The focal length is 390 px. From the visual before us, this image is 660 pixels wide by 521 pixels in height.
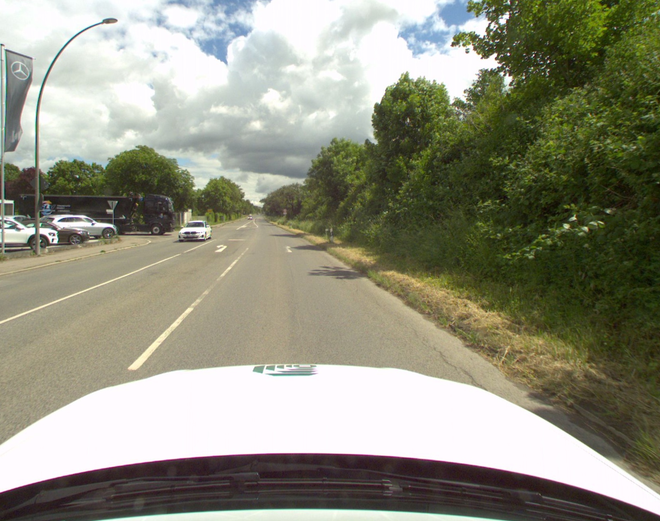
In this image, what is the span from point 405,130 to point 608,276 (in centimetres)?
1594

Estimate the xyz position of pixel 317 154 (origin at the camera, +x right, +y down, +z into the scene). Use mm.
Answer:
(-1328, -9936, 36215)

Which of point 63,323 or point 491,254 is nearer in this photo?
point 63,323

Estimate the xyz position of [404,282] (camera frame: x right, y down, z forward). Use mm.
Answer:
(1490, 417, 8548)

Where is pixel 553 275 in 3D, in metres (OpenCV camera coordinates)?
(3.51, 0.19, 6.86)

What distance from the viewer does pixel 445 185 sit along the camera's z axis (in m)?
13.6

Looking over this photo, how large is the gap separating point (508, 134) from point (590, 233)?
5.29m

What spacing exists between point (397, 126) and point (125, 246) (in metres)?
16.4

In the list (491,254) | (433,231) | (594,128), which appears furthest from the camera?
(433,231)

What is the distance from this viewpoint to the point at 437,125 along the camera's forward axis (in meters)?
19.5

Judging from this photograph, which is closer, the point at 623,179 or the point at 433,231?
the point at 623,179

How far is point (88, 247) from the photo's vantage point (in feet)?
64.2

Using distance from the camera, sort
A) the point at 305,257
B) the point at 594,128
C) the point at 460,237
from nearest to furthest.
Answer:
the point at 594,128, the point at 460,237, the point at 305,257

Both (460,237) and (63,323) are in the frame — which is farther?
(460,237)

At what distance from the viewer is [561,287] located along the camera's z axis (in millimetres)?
6330

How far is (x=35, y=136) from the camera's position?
14.6 metres

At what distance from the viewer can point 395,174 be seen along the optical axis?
20751 mm

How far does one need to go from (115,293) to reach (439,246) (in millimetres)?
8047

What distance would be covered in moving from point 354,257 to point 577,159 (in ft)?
24.4

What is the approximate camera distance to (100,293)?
7.67 m

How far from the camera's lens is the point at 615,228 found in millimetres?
5339

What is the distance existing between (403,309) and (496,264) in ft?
8.77

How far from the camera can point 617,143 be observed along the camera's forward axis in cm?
543
